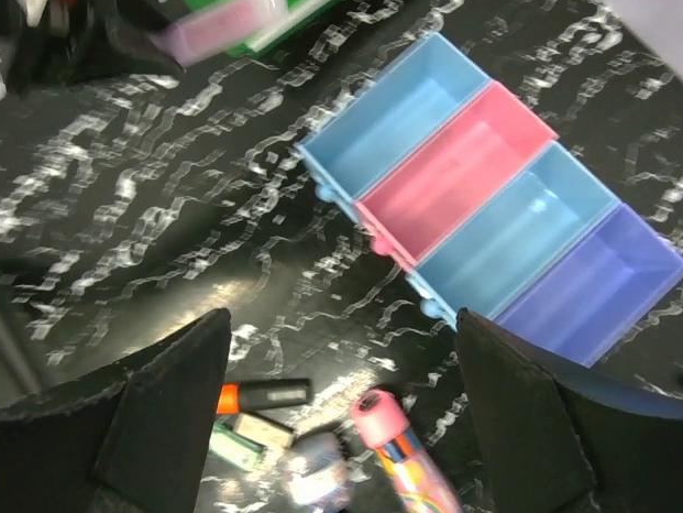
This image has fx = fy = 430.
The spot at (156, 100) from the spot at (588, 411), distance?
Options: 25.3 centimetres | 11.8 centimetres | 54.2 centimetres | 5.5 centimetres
54.2 centimetres
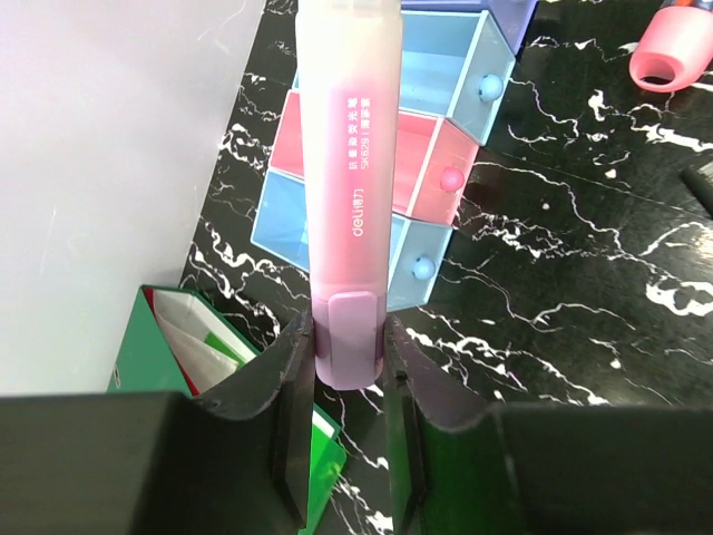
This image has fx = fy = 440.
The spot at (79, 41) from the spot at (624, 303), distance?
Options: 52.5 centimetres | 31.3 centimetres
52.5 centimetres
